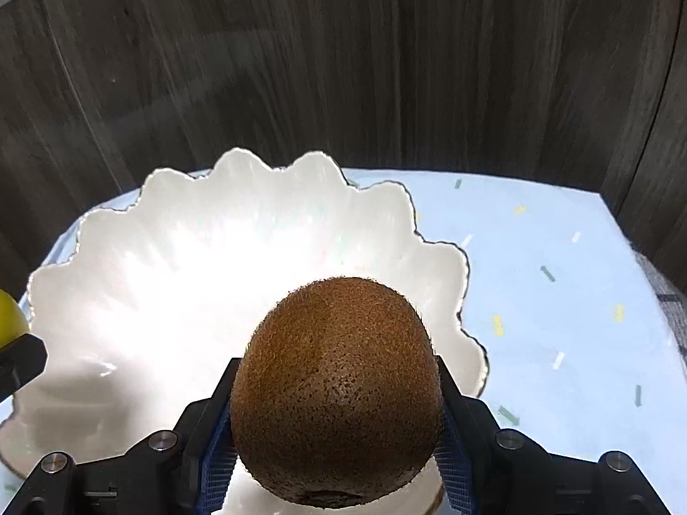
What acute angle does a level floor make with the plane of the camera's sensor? approx. 42 deg
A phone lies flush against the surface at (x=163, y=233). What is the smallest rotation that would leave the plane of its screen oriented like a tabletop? approx. 55 deg
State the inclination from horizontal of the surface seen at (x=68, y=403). approx. 50 deg
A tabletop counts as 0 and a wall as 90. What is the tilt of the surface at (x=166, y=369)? approx. 3 deg
